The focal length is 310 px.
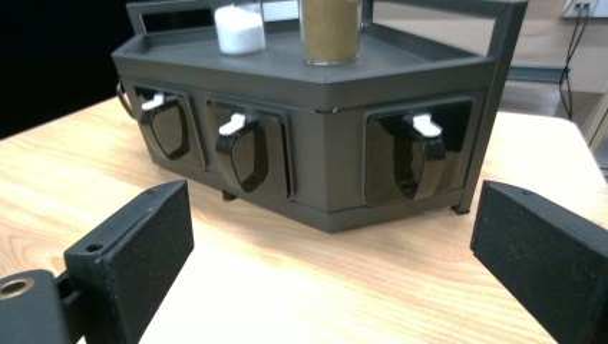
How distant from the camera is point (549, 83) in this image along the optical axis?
129.2cm

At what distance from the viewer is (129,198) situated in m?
0.300

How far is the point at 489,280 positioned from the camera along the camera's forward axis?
0.657ft

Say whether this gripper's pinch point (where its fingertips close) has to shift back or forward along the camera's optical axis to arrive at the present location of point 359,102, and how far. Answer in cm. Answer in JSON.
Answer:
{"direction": "forward", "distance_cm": 8.7}

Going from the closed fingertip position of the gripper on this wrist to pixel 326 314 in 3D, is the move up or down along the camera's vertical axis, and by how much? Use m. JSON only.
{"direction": "down", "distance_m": 0.080}

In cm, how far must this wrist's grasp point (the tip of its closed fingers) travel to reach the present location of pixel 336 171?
10.8

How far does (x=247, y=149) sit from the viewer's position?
22.3 cm

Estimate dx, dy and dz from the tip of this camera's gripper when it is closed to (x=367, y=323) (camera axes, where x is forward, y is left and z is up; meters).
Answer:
(0.069, -0.029, -0.082)

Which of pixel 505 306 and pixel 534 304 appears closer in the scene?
pixel 534 304

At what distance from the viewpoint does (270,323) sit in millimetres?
186

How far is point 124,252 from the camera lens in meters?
0.063

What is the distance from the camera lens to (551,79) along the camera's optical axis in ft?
4.191

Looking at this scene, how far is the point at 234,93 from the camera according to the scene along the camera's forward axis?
0.782ft

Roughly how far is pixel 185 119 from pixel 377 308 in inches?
8.73

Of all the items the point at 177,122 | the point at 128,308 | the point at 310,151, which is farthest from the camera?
the point at 177,122

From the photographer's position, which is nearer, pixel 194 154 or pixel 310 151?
pixel 310 151

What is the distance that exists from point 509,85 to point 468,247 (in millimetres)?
1474

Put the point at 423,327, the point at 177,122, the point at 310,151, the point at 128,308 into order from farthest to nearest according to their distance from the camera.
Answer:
the point at 177,122 > the point at 310,151 > the point at 423,327 > the point at 128,308

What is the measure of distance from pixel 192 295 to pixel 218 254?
0.120ft

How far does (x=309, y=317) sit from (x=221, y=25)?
326 mm

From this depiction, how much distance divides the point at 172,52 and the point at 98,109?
228mm

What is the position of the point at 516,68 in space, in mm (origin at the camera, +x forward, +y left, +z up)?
(1330, -918, 447)

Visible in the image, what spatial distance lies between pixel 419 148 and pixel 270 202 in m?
0.132

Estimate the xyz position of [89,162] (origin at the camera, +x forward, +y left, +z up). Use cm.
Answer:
(37.2, 25.7, 1.1)

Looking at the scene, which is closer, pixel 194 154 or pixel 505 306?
pixel 505 306

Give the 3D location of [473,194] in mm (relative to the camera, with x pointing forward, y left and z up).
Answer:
(253, -139, -18)

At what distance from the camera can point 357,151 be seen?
0.708ft
